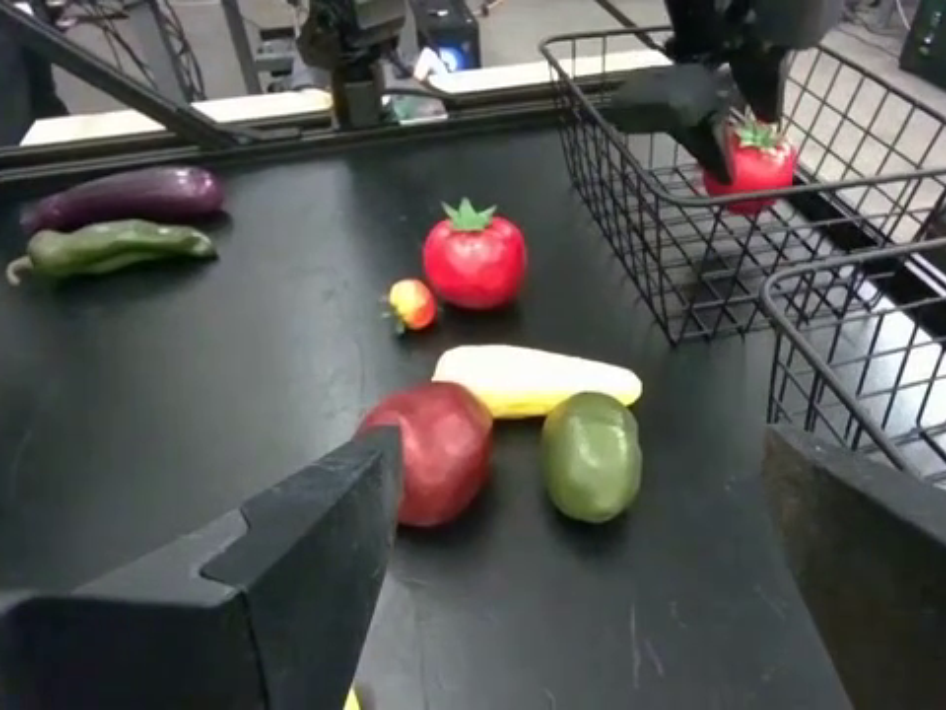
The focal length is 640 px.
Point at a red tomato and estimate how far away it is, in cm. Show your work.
Pixel: (475, 247)
Opposite edges: (424, 254), (525, 254)
Size in pixels = 525 − 424 = 101 px
Real size ≈ 6.7 cm
Distance = focal length × real size / size in pixels = 640 × 6.7 / 101 = 42.5 cm
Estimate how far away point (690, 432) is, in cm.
38.0
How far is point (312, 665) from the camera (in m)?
0.07
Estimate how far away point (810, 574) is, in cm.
9.1
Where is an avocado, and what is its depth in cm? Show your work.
Pixel: (590, 444)
Opposite edges: (592, 393), (592, 521)
Size in pixels = 521 − 393 = 128 px
Real size ≈ 6.7 cm
Distance = focal length × real size / size in pixels = 640 × 6.7 / 128 = 33.5 cm
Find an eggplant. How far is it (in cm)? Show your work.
Pixel: (174, 196)
Opposite edges: (32, 205), (221, 190)
Size in pixels = √((221 − 32)² + (205 − 190)²) = 190 px
Real size ≈ 15.5 cm
Distance = focal length × real size / size in pixels = 640 × 15.5 / 190 = 52.2 cm
